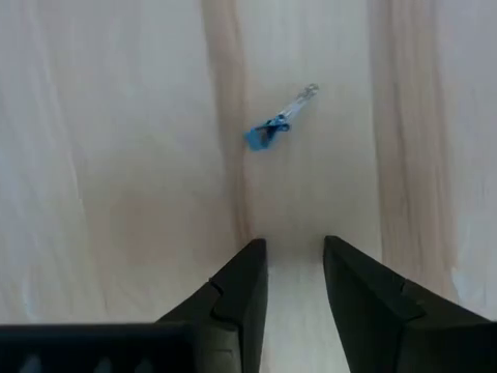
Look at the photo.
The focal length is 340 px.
What planar nudge makes the fingers point straight at the small blue clip at (269, 130)? Use centimeters. A rough figure will do.

1 centimeter to the left, 4 centimeters up

